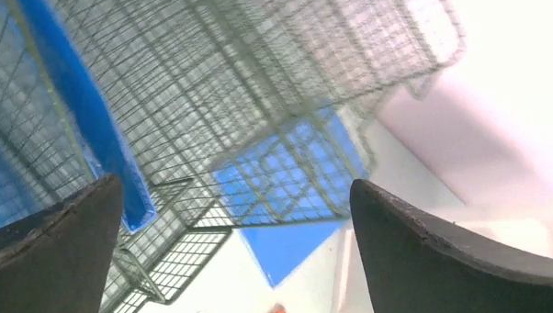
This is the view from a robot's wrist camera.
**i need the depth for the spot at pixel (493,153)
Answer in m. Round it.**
I'd estimate 0.68 m.

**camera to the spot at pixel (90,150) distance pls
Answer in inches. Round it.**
9 in, roughly.

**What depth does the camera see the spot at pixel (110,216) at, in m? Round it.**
0.13 m, roughly.

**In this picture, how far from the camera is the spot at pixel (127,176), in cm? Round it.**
23 cm or so.

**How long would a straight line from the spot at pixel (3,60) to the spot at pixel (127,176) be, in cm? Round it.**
About 22 cm, straight-line.

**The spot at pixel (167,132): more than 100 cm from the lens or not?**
no

